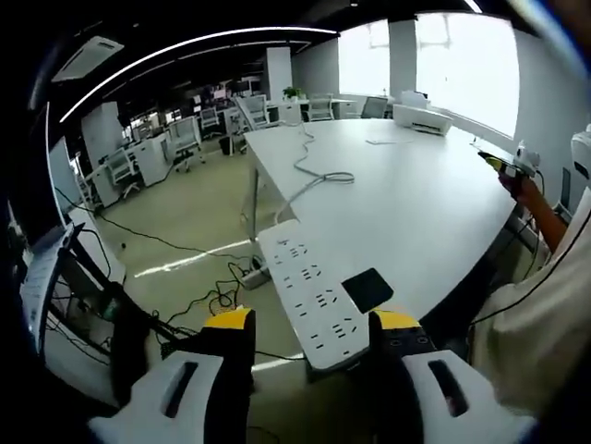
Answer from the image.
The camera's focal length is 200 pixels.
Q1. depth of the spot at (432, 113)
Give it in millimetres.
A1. Somewhere near 967 mm.

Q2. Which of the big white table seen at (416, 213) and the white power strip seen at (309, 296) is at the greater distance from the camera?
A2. The big white table is the farther one.

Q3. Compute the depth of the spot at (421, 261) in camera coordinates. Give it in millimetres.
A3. 250 mm.

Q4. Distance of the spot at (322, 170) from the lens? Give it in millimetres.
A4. 504 mm.

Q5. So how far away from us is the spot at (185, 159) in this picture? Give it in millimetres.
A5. It's about 2940 mm away.

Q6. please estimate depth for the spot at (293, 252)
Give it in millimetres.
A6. Roughly 265 mm.

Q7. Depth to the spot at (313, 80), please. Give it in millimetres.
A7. Its depth is about 4461 mm.

